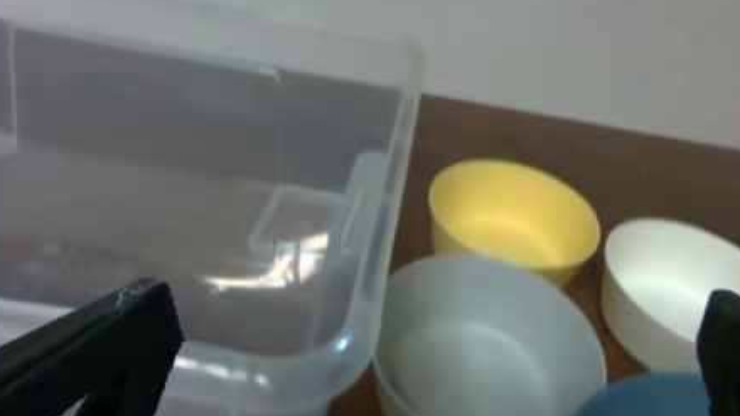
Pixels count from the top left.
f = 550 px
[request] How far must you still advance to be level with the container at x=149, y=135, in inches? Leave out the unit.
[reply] 11.0
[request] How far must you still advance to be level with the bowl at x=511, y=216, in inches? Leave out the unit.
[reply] 11.3
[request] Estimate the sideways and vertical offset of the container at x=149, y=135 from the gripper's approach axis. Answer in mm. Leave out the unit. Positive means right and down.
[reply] (-203, 93)
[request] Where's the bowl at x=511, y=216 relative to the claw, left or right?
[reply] right
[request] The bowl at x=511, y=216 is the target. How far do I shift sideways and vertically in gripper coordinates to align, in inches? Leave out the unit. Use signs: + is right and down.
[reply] (2.4, 6.5)
